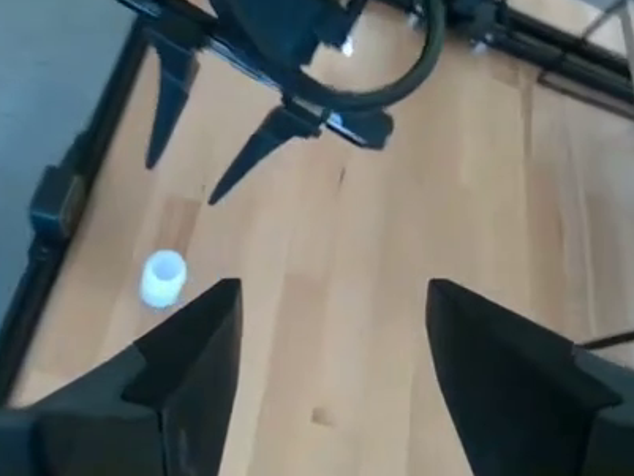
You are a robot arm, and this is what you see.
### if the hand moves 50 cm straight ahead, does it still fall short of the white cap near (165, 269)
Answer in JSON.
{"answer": false}

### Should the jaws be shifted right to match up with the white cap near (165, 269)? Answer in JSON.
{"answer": false}

